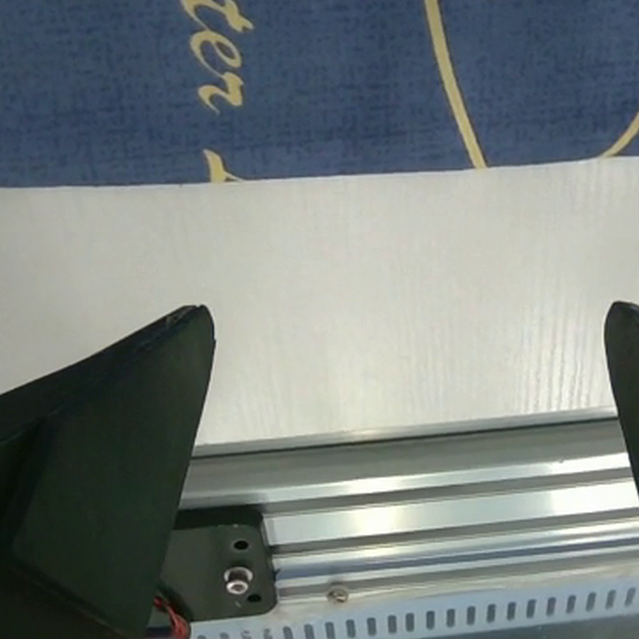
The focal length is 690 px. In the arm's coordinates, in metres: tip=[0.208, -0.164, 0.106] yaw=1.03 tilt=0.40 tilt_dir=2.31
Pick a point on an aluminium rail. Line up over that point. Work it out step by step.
Aluminium rail: pixel (464, 495)
Going straight down, the gripper lands at: (376, 167)
Offset right in the picture ≈ 0.036 m
Offset up in the picture ≈ -0.172 m
Picture right, in the arm's axes = (cos(yaw), sin(yaw)) = (cos(1.03), sin(1.03)) = (0.515, 0.857)
Picture up, in the arm's axes = (-sin(yaw), cos(yaw)) = (-0.857, 0.515)
Move = offset right × picture right + offset up × picture up = 0.036 × (0.515, 0.857) + (-0.172) × (-0.857, 0.515) = (0.166, -0.058) m
Target = tip + move = (0.208, -0.164) + (0.166, -0.058) = (0.374, -0.222) m
Distance to move = √(0.166² + (-0.058)²) = 0.176 m
Lined up already (within 0.02 m)? 0.176 ≥ 0.02, so no
